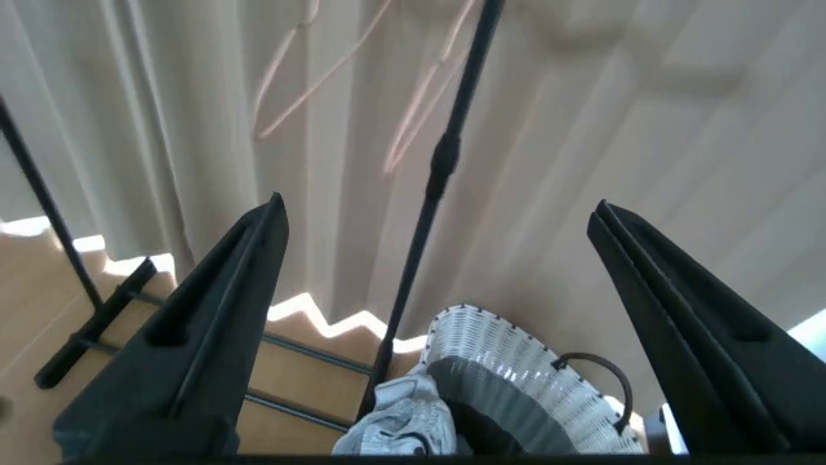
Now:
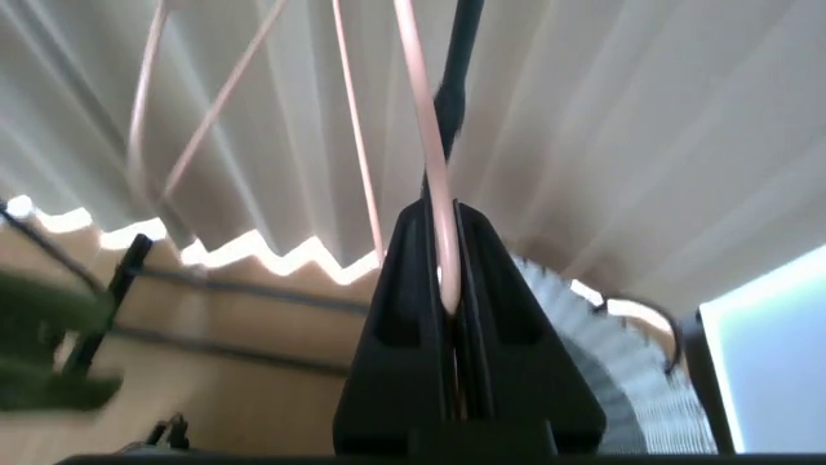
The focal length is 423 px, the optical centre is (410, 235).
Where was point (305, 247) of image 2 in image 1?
[297, 299]
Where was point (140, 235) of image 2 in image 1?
[146, 261]
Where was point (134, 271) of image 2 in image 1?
[133, 294]
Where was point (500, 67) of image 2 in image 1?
[481, 144]
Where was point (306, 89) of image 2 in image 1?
[325, 145]
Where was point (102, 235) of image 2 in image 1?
[108, 262]
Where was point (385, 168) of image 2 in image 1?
[380, 224]
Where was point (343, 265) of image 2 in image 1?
[330, 322]
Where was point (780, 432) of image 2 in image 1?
out of view
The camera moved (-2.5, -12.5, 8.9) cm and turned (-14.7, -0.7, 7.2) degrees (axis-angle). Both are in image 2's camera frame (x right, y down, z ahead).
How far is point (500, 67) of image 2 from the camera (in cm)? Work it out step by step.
In image 1: (481, 144)
Lens distortion: small
Without the rotation = (481, 144) rotated by (14.7, 0.7, -7.2) degrees = (473, 11)
Shift in y = 11 - 67 = -56 px
Pixels from centre = 11 - 235 = -224 px
Depth = (focal length · move down - pixels from centre · move ahead) / shift = (423 · (-12.5) - (-224) · 8.9) / (-56) = (-5287.5 - (-1993.6)) / (-56) = -3293.9 / (-56) = 58.8 cm
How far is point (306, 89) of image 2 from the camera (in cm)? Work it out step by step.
In image 1: (325, 145)
Lens distortion: small
Without the rotation = (325, 145) rotated by (14.7, 0.7, -7.2) degrees = (304, 36)
Shift in y = 36 - 89 = -53 px
Pixels from centre = 36 - 235 = -199 px
Depth = (focal length · move down - pixels from centre · move ahead) / shift = (423 · (-12.5) - (-199) · 8.9) / (-53) = (-5287.5 - (-1771.1)) / (-53) = -3516.4 / (-53) = 66.3 cm
